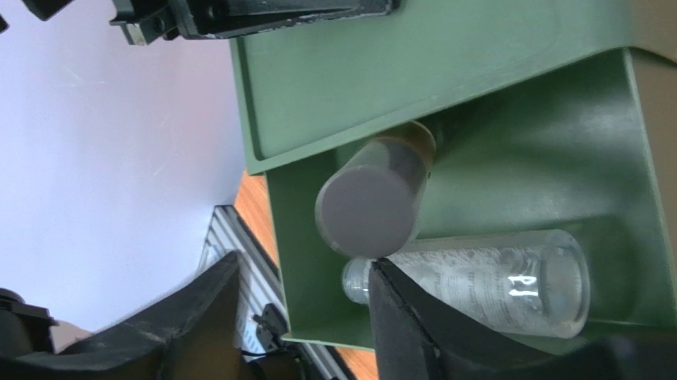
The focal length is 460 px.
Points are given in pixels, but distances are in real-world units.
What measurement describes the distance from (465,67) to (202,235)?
0.714 m

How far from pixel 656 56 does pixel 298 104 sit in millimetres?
136

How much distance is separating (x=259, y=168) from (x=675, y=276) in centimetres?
17.8

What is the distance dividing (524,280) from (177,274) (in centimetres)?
74.9

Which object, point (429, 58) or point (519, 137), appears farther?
point (519, 137)

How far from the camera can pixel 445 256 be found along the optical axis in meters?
0.203

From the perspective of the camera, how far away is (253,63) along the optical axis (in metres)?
0.244

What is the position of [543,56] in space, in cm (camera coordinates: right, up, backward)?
(5.5, 3.6, -12.9)

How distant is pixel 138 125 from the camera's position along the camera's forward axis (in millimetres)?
600

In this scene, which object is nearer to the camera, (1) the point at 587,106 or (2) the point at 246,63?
(1) the point at 587,106

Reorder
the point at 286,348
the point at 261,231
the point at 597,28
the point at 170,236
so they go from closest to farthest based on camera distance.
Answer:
the point at 597,28
the point at 286,348
the point at 261,231
the point at 170,236

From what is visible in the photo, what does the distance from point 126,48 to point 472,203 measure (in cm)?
47.8

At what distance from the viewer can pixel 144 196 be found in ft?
2.208

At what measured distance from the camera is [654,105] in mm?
134

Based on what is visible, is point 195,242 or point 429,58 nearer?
point 429,58

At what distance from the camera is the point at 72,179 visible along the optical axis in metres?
0.589

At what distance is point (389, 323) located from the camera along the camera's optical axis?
0.346ft

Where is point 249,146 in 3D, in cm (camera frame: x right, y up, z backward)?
(-4.9, 2.4, -24.8)

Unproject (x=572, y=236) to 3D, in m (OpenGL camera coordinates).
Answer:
(0.095, -0.019, -0.191)

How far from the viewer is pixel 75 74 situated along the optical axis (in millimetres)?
517

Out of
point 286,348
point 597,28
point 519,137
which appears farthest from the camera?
point 286,348

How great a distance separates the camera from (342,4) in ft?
0.573

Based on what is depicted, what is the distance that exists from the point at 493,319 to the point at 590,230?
0.173 feet
